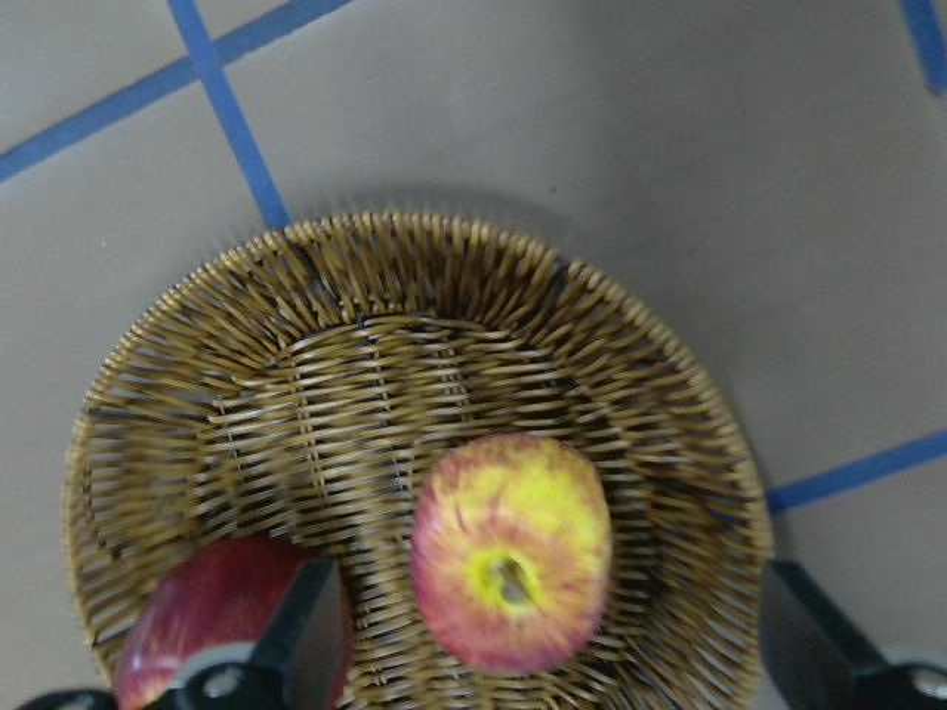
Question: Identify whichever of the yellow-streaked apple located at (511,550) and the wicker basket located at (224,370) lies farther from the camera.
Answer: The wicker basket.

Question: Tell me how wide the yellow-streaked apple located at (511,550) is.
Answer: 0.065 m.

